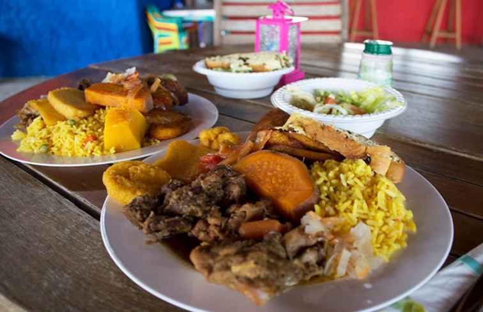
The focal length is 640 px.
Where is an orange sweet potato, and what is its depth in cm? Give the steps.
Position in the image: (280, 181)
Edges: (244, 157), (313, 205)
Size in pixels = √((313 - 244)² + (205 - 157)²) = 84 px
Real size ≈ 7.5 cm
Depth = focal length × real size / size in pixels = 640 × 7.5 / 84 = 57.1 cm
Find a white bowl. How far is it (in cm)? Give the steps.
Position in the image: (337, 120)
Edges: (273, 93), (400, 113)
Size in pixels = √((400 - 273)² + (113 - 93)²) = 129 px
Real size ≈ 14.6 cm
Depth = focal length × real size / size in pixels = 640 × 14.6 / 129 = 72.4 cm
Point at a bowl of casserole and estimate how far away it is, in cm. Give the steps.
Position in the image: (245, 73)
Edges: (193, 69), (292, 69)
Size in pixels = 292 - 193 = 99 px
Real size ≈ 13.9 cm
Depth = focal length × real size / size in pixels = 640 × 13.9 / 99 = 89.9 cm
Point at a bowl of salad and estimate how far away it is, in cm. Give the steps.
Position in the image: (341, 102)
Edges: (272, 94), (405, 110)
Size in pixels = √((405 - 272)² + (110 - 94)²) = 134 px
Real size ≈ 16.1 cm
Depth = focal length × real size / size in pixels = 640 × 16.1 / 134 = 76.9 cm
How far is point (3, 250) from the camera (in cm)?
55.4
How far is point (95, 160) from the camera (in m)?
0.671
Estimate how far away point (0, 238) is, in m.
0.567
